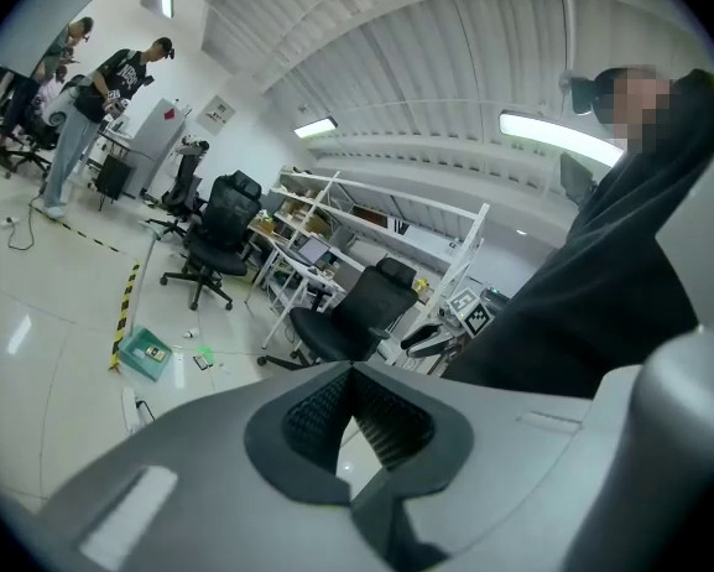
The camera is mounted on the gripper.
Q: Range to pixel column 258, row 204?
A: 66.0 inches
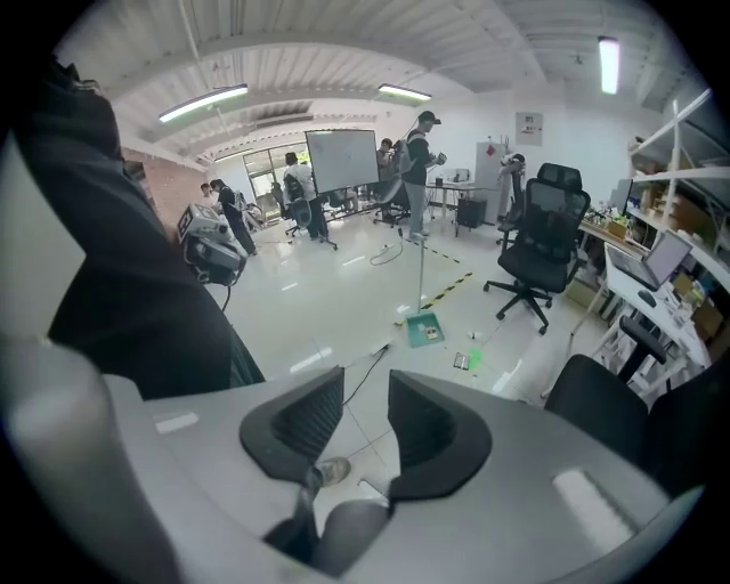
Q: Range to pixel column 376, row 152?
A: 101.1 inches
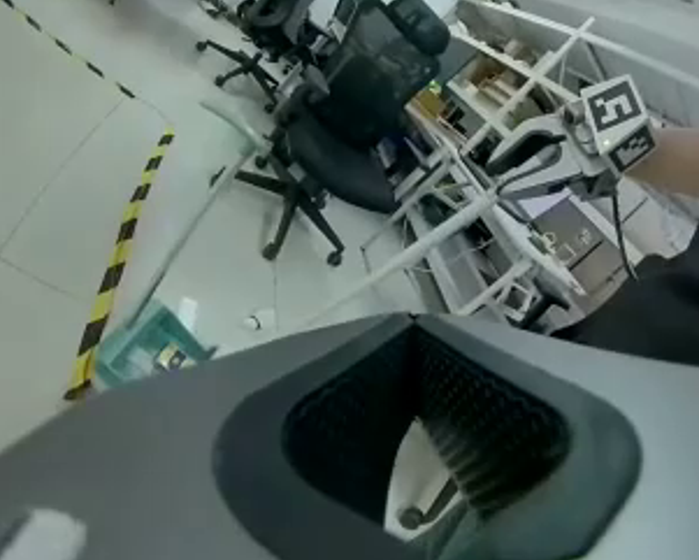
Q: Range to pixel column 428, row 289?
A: 85.8 inches
